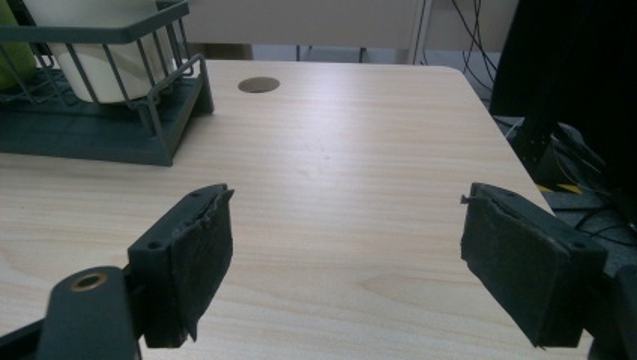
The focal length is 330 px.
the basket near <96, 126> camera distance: 27.3 centimeters
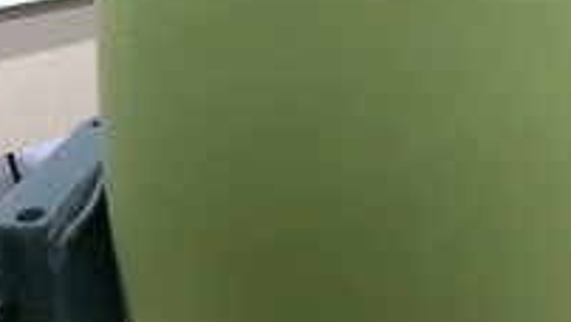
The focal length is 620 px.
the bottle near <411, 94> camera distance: 5.0 centimeters
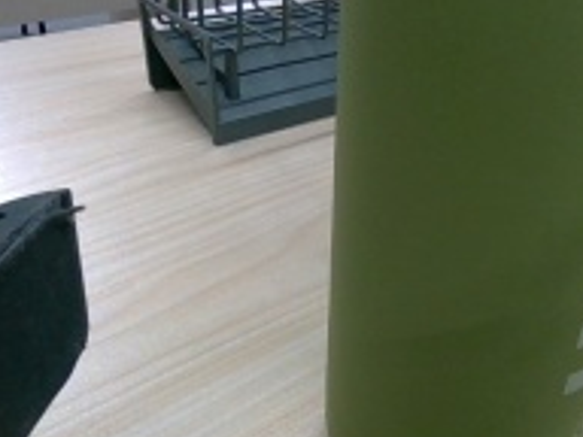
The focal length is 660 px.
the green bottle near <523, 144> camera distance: 10.4 centimeters
